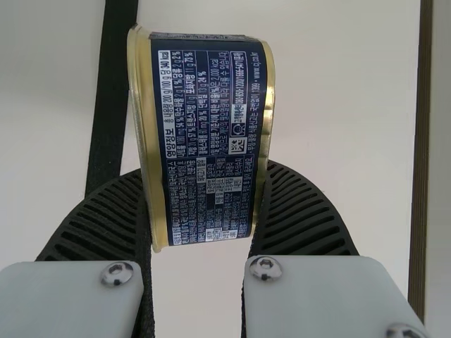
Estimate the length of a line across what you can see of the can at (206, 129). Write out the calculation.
True size ≈ 4.4 cm
Edge pixels: (138, 139), (272, 121)
Size in pixels = √((272 - 138)² + (139 - 121)²) = 135 px
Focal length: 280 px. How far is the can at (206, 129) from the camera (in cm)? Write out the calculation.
Depth = focal length × true size / size in pixels = 280 × 4.4 / 135 = 9.1 cm
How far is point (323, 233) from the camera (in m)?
0.082
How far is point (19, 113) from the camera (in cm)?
20.8
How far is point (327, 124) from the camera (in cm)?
27.2
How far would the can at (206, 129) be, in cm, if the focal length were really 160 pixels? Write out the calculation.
Depth = focal length × true size / size in pixels = 160 × 4.4 / 135 = 5.2 cm
